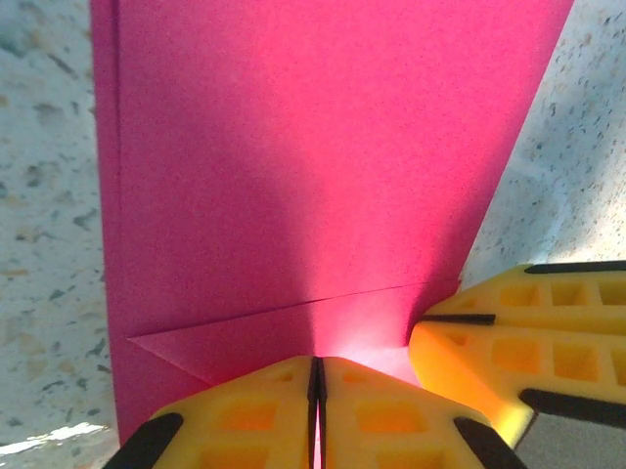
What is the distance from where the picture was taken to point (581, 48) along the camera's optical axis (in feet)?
0.34

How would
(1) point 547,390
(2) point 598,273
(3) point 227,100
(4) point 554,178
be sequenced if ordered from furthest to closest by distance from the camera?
(4) point 554,178 > (2) point 598,273 > (1) point 547,390 > (3) point 227,100

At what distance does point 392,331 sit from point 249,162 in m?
0.07

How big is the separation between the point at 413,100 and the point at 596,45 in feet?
0.23

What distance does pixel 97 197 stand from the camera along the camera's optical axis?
54mm

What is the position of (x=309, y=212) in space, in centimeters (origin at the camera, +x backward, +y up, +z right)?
(-7.6, 0.4, -0.1)

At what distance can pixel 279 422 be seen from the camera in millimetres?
61

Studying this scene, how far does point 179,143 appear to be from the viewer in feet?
0.19

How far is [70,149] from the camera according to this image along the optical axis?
5.0 centimetres

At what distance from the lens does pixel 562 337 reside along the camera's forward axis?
3.51 inches

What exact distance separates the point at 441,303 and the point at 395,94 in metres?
0.07

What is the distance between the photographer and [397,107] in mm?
77

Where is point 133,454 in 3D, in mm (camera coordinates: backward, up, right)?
(-53, -31, -25)

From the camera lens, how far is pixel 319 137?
70mm

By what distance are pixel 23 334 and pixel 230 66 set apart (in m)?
0.05

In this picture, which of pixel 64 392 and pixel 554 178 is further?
pixel 554 178

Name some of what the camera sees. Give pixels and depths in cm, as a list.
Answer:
- paper [293, 176]: 7.1 cm
